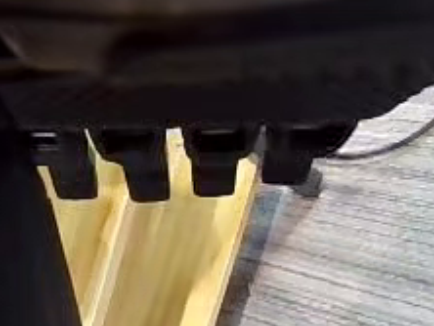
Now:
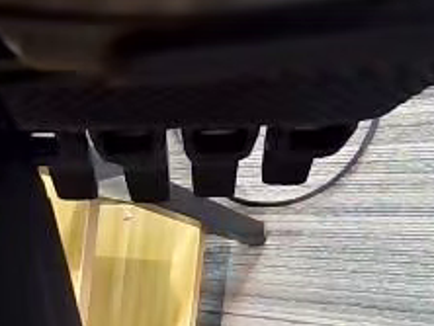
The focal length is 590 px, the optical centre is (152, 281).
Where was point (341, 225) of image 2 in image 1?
[404, 189]
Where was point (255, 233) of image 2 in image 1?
[311, 184]
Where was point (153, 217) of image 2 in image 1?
hidden
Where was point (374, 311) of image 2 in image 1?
[420, 285]
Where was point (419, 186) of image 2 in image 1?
out of view
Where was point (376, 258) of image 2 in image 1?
out of view
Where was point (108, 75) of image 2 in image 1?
on the gripper
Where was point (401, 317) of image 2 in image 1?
out of view
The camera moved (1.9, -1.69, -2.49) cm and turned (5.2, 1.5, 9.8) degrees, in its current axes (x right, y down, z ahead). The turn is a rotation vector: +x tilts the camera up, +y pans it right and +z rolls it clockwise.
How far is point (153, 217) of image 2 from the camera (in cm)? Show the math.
Match in image 1: hidden, so can't triangulate
Depth ≈ 59.3 cm
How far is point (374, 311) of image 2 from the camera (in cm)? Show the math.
Match in image 1: (420, 285)
Lens distortion: small
Corrected for the turn = (420, 285) rotated by (-5.2, -1.5, -9.8) degrees = (403, 294)
Parallax in x = 403 - 374 = 29 px
Pixels from centre = 403 - 152 = 251 px
Depth = (focal length · move right - pixels from centre · move ahead) / parallax = (590 · 1.9 - 251 · (-2.49)) / 29 = (1121 - (-624.99)) / 29 = 1745.99 / 29 = 60.2 cm
